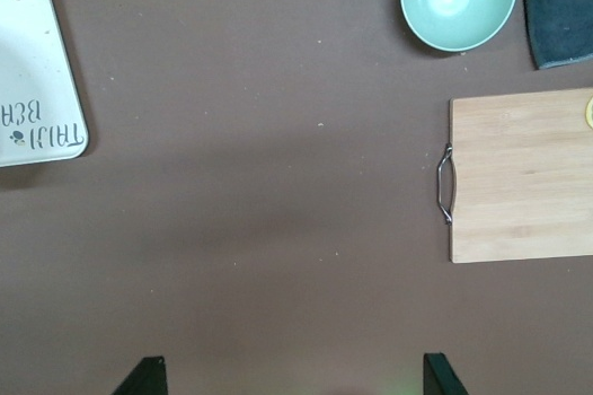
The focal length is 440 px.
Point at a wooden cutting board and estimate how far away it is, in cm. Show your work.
Location: (541, 181)
Edge pixels: (561, 91), (570, 255)
Span in the image = √((570 - 561)² + (255 - 91)²) = 164 px
True span ≈ 23.4 cm
Distance from the camera = focal length × true span / span in the image = 440 × 23.4 / 164 = 62.8 cm
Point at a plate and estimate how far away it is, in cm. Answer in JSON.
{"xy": [23, 116], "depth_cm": 61.2}
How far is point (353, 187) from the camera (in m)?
0.626
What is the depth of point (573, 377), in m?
0.699
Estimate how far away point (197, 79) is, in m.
0.592
